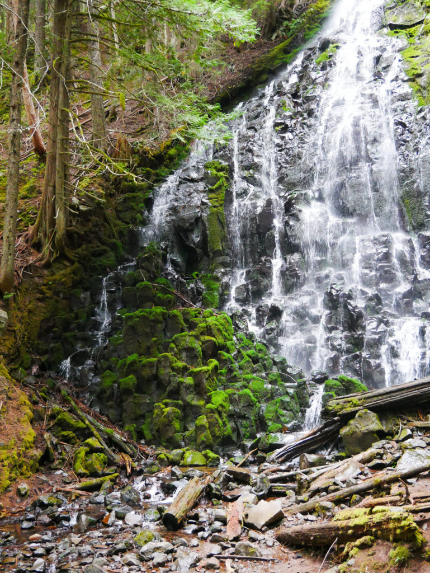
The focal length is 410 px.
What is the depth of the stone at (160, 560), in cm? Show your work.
Endpoints: (152, 560), (168, 560)
True size ≈ 14.2 cm
Size in the image = 168 - 152 = 16 px
Distance from the camera = focal length · true size / size in the image = 410 · 14.2 / 16 = 363.9 cm
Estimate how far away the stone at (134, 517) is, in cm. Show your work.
Endpoints: (124, 520), (142, 520)
True size ≈ 21.5 cm
Size in the image = 142 - 124 = 18 px
Distance from the camera = focal length · true size / size in the image = 410 · 21.5 / 18 = 489.7 cm
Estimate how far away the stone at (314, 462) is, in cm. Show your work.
Endpoints: (298, 462), (326, 457)
True size ≈ 39.0 cm
Size in the image = √((326 - 298)² + (462 - 457)²) = 28 px
Distance from the camera = focal length · true size / size in the image = 410 · 39.0 / 28 = 571.1 cm
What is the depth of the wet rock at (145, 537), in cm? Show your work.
Endpoints: (134, 544), (159, 533)
True size ≈ 27.8 cm
Size in the image = √((159 - 134)² + (544 - 533)²) = 27 px
Distance from the camera = focal length · true size / size in the image = 410 · 27.8 / 27 = 422.1 cm
